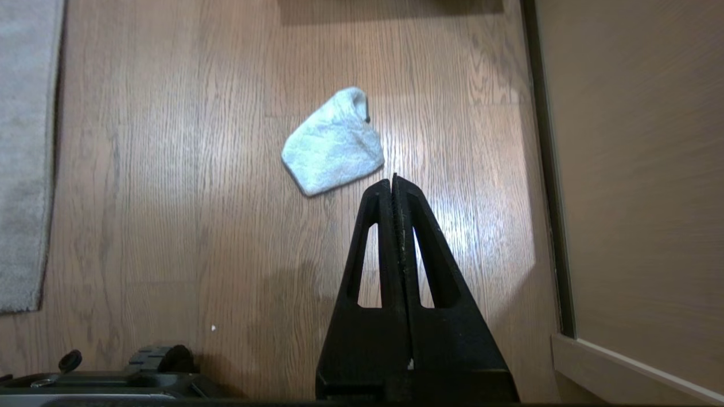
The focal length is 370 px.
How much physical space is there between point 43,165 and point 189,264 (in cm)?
32.5

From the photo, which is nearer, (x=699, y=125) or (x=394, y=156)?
(x=699, y=125)

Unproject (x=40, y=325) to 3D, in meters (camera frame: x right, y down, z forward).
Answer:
(-0.558, 0.212, 0.635)

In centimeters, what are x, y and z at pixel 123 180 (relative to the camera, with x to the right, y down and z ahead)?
(-43.5, -4.2, 67.0)

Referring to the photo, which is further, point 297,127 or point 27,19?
point 27,19

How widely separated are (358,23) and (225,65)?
26.6 centimetres

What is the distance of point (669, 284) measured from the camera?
38.6 cm

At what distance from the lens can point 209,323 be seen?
632 mm

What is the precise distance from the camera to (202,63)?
0.700 meters

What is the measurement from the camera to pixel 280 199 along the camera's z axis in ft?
2.165

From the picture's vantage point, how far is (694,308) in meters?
0.356

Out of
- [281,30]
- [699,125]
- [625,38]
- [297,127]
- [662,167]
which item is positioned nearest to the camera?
[699,125]

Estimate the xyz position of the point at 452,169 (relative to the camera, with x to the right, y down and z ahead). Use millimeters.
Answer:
(161, -62, 666)

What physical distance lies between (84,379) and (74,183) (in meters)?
0.404

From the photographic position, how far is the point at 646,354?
41.5 centimetres

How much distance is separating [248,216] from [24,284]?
39.7 centimetres

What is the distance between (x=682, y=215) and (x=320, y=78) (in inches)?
22.51

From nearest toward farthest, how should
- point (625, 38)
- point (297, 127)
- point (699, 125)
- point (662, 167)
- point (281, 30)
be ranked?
point (699, 125)
point (662, 167)
point (625, 38)
point (297, 127)
point (281, 30)

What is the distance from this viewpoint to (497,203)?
65.7 cm

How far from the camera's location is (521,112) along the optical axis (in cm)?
68.4

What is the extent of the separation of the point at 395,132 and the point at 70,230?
61.0cm

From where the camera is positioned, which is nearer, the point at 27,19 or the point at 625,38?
the point at 625,38

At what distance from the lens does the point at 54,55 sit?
69.6 cm
